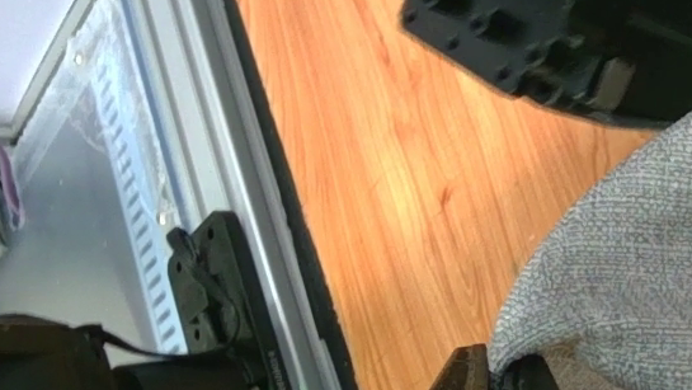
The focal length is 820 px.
the spot at pixel column 26, row 128 distance from lens: 67.5 cm.
the spot at pixel column 349, row 295 vs the spot at pixel column 97, row 114 farther: The spot at pixel column 97, row 114.
depth order the spot at pixel column 29, row 337 vs the spot at pixel column 32, row 147 - farther: The spot at pixel column 32, row 147.
range to the spot at pixel column 217, row 243: 44.4 cm.
range to the spot at pixel column 434, row 183: 33.0 cm.
3D dist the spot at pixel column 29, row 337 to the spot at pixel column 434, row 183: 17.3 cm.
